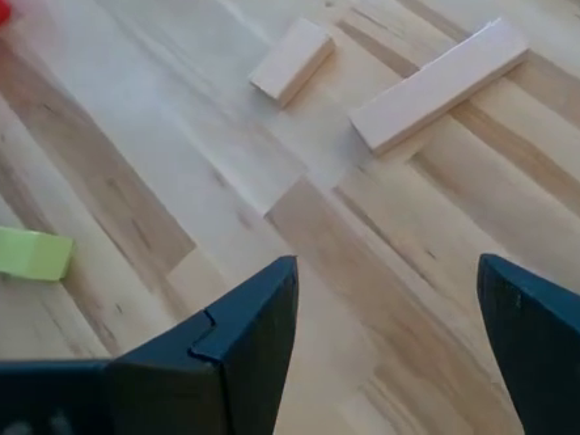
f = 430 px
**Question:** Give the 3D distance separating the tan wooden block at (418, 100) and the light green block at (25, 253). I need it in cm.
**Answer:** approx 27.1 centimeters

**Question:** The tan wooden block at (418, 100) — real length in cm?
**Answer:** My estimate is 12.2 centimeters.

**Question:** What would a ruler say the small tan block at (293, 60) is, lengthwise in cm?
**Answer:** 6.0 centimeters or so.

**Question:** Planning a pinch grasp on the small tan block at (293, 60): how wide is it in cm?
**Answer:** Roughly 3.2 centimeters.

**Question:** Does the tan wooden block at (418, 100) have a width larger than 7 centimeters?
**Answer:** Nope.

